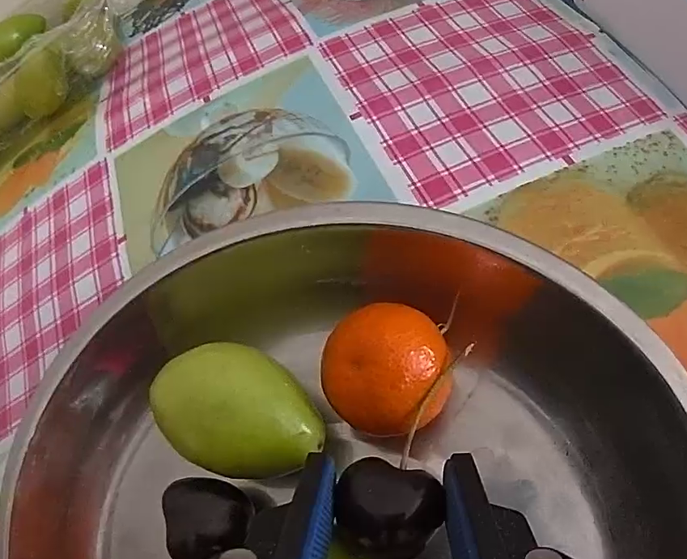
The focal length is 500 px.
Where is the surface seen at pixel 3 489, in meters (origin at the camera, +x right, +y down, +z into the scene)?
(-0.124, 0.070, 0.136)

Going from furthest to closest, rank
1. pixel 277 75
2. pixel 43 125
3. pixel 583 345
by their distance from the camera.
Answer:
1. pixel 43 125
2. pixel 277 75
3. pixel 583 345

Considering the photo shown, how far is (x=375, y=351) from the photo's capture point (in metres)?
0.13

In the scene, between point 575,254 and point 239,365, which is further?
point 575,254

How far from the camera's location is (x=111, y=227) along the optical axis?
220mm

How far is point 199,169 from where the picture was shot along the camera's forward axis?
22.0 cm

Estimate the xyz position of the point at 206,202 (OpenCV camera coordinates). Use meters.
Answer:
(-0.060, -0.034, 0.210)

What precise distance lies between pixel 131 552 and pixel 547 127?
0.23 m

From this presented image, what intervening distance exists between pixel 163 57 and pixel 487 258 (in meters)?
0.26

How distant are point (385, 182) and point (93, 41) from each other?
223mm

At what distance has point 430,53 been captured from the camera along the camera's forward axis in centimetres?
22.2

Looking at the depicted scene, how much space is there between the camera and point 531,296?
0.13 m

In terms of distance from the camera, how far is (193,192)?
214mm

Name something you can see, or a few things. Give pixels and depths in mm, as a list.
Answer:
- green mango (231, 411): 129 mm
- mandarin (382, 367): 125 mm
- white power box (675, 25): 165 mm
- steel bowl (657, 381): 106 mm
- dark cherry (388, 509): 105 mm

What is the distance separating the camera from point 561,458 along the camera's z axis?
129 millimetres

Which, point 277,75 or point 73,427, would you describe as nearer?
point 73,427

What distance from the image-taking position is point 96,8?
0.832 ft

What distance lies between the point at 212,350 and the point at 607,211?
145 millimetres
